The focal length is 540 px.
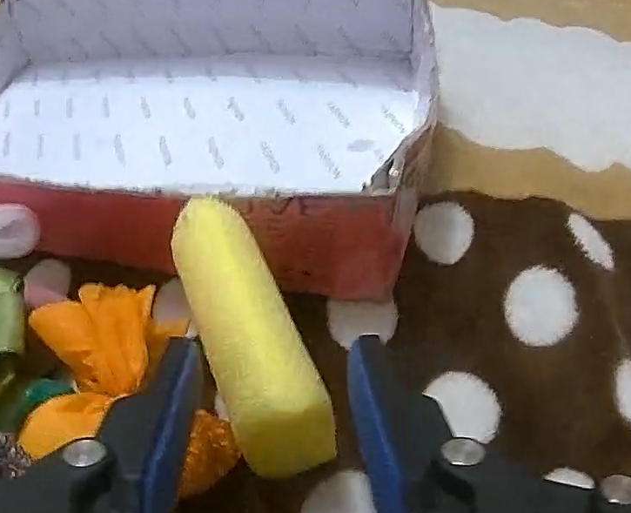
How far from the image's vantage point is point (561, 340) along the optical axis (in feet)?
0.55

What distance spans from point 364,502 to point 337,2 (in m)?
0.24

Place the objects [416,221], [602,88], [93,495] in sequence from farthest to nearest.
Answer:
[602,88], [416,221], [93,495]

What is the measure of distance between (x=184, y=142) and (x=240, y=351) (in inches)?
6.45

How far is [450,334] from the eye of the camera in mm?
180

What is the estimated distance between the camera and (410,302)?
0.628 ft

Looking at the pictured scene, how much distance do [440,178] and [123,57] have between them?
0.734ft

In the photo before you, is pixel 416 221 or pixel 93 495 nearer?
pixel 93 495

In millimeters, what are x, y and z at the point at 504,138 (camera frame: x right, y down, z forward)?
(98, -59, 259)

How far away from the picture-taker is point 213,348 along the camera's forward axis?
0.12m

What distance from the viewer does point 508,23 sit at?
14.93 inches

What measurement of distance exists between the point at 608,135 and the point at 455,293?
15.7 centimetres

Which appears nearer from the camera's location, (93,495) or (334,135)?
(93,495)

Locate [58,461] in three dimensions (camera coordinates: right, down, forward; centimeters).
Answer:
(-3.8, 3.2, 7.1)

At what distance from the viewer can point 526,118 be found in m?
0.27

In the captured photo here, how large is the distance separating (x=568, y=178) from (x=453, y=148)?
0.06 meters

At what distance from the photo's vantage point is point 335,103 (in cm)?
26.6

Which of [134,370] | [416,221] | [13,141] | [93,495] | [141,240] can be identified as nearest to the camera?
[93,495]

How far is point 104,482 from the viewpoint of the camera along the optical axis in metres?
0.07

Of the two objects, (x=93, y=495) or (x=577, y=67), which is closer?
(x=93, y=495)

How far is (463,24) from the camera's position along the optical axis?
0.38m

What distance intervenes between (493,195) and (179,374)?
0.538 feet

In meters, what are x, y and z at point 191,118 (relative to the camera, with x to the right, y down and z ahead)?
(-0.064, -0.071, 0.267)
